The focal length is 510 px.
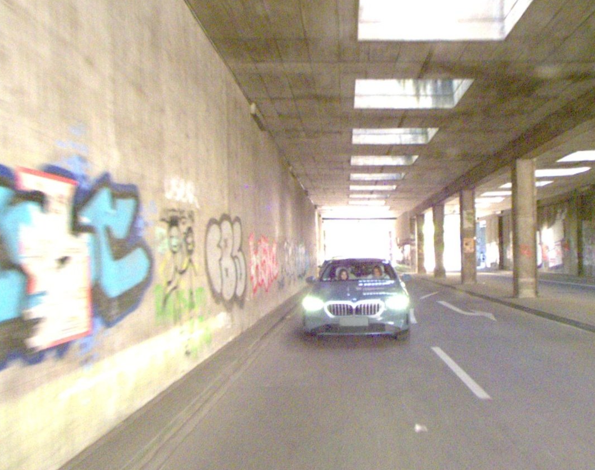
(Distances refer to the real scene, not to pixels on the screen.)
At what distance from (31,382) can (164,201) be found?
9.60 ft

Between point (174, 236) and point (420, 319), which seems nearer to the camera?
point (174, 236)

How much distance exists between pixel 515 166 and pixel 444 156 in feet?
8.99

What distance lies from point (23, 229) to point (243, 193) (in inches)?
281

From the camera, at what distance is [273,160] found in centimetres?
1511

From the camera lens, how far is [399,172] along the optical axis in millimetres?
20316

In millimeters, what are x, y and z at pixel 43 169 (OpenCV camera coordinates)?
(-1757, -442, 3758)

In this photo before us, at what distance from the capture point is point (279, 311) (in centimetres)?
1487

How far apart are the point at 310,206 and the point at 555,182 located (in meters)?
13.2

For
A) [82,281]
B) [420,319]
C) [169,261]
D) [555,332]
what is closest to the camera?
[82,281]

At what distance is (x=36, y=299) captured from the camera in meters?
3.59

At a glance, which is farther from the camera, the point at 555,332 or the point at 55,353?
the point at 555,332

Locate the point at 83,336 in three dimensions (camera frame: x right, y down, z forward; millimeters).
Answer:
(-1677, 816, 4160)

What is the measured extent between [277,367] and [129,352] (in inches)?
127

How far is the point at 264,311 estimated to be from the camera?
503 inches

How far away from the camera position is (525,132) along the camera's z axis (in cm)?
1339

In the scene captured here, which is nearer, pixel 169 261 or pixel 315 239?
pixel 169 261

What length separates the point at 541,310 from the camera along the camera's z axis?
466 inches

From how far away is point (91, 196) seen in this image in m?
4.40

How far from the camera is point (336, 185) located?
24.4m

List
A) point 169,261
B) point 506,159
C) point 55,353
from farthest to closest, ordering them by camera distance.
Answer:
point 506,159
point 169,261
point 55,353

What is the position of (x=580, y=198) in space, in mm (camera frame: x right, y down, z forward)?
(16240, -2034, 27621)

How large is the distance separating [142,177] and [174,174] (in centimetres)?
102
